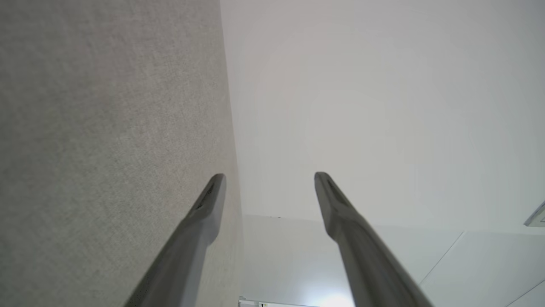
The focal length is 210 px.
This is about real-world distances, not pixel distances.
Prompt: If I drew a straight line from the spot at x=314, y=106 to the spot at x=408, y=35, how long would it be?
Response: About 26.7 cm.

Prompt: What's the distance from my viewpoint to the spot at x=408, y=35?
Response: About 46.5 cm.

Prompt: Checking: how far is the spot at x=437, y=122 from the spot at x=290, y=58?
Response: Approximately 43.2 cm.

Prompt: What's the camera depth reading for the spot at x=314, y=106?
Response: I'd estimate 58.8 cm.

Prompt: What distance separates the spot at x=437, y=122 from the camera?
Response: Looks like 56.0 cm.

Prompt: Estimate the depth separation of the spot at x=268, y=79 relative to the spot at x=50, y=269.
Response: I'd say 45.7 cm.

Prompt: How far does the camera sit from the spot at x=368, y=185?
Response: I'd say 71.6 cm.

